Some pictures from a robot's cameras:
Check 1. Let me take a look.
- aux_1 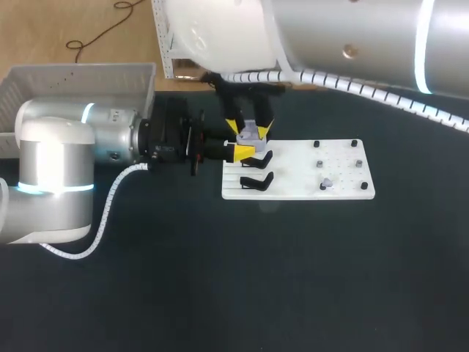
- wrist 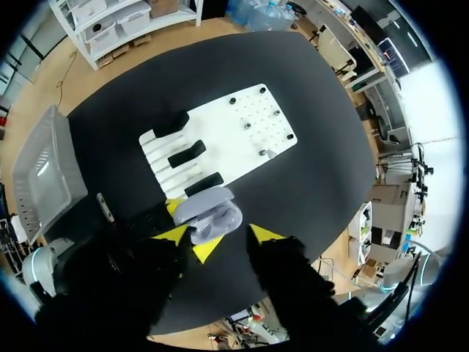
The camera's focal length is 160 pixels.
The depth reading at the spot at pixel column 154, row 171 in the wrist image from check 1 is twenty-six centimetres.
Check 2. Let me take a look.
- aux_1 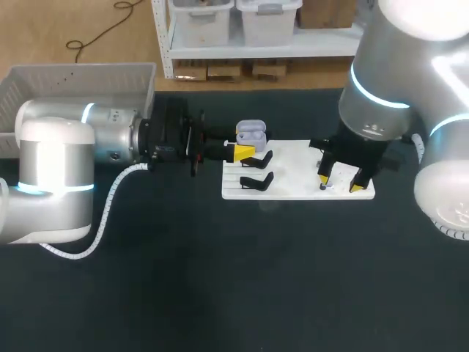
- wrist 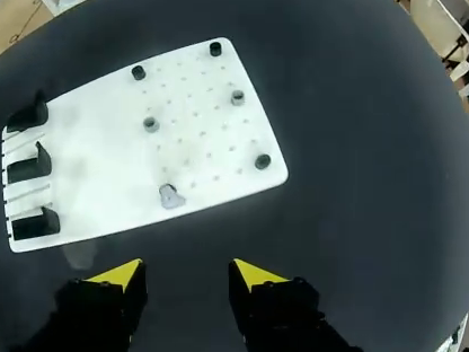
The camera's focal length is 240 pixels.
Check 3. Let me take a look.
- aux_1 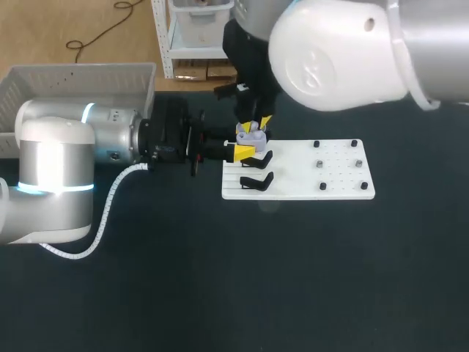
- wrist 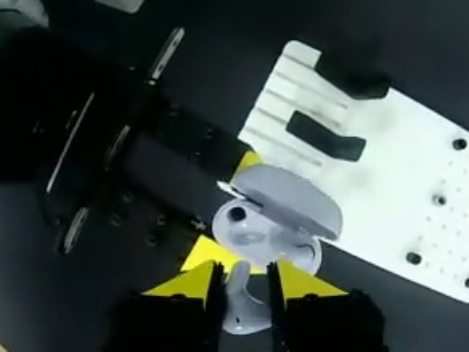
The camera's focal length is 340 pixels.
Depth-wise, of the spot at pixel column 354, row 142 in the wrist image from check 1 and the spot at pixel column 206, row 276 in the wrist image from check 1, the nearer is the spot at pixel column 206, row 276 in the wrist image from check 1.
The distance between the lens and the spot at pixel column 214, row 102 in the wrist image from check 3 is thirty-two centimetres.
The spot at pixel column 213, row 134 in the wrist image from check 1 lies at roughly twenty-eight centimetres from the camera.
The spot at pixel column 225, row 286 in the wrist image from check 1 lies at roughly twenty-eight centimetres from the camera.
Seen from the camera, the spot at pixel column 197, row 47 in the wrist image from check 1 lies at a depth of twenty-nine centimetres.
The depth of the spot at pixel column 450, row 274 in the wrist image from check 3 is twenty-eight centimetres.
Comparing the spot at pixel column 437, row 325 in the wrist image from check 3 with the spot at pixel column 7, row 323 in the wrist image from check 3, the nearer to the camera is the spot at pixel column 437, row 325 in the wrist image from check 3.
